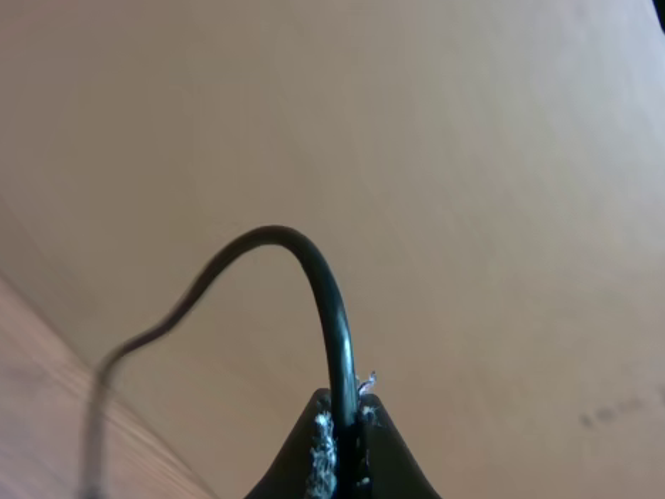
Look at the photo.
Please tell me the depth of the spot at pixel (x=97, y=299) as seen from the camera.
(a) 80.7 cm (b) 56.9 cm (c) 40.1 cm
b
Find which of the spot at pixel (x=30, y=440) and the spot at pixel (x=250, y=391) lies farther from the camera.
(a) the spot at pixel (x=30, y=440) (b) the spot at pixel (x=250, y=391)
b
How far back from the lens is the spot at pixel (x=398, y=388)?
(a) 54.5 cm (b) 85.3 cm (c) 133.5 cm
a
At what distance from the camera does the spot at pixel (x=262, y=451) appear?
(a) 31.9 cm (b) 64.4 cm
b
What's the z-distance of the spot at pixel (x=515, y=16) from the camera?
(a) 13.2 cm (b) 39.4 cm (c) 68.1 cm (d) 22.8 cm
b
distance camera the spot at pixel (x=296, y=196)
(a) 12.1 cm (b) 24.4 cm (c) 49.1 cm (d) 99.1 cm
c
